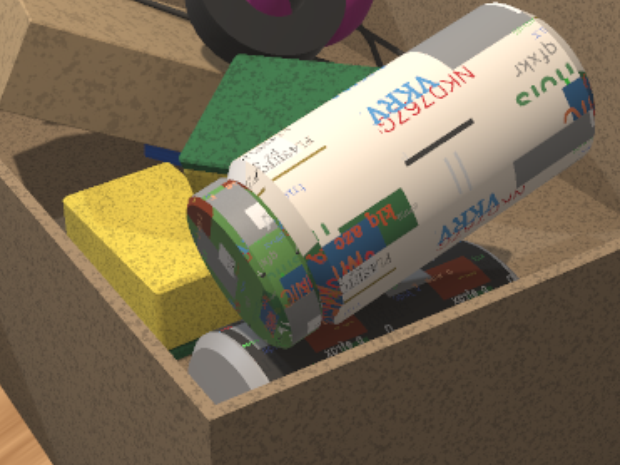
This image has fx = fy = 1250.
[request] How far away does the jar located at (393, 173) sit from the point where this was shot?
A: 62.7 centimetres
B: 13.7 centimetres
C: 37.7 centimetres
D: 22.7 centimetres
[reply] C
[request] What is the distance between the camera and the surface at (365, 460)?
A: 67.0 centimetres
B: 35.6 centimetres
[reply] B
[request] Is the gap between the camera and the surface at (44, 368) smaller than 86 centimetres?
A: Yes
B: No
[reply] A
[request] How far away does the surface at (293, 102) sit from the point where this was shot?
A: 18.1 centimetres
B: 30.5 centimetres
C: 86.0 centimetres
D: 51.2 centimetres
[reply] D
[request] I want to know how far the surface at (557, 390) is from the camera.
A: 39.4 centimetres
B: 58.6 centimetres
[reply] A
